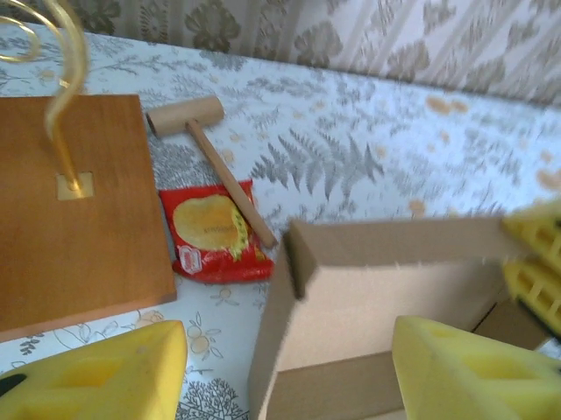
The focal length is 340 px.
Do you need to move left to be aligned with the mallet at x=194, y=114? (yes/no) Yes
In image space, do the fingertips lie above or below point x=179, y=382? The fingertips appear above point x=179, y=382 in the photo.
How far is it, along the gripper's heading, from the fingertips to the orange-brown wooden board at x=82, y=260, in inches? 5.0 in in the pointing direction.
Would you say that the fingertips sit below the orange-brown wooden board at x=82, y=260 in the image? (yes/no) Yes.
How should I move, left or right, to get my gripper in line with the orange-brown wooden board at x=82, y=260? I'm going with left.
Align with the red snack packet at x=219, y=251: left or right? Hmm, left.
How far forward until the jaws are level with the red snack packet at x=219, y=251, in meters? Close to 0.150 m.
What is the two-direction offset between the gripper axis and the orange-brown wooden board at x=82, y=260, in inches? Shift 5.6 in left and 2.5 in down.
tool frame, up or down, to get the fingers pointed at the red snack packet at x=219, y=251 Move the gripper down.
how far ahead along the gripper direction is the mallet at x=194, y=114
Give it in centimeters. Still 27.2 cm.
